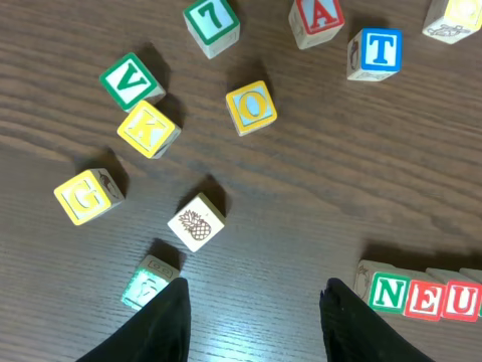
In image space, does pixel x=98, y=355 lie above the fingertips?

no

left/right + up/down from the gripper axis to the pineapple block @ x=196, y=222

left: 40 mm, then down: 57 mm

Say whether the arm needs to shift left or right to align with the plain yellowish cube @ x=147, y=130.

left

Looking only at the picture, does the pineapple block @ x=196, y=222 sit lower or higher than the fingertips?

higher

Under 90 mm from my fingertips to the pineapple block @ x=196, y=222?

no

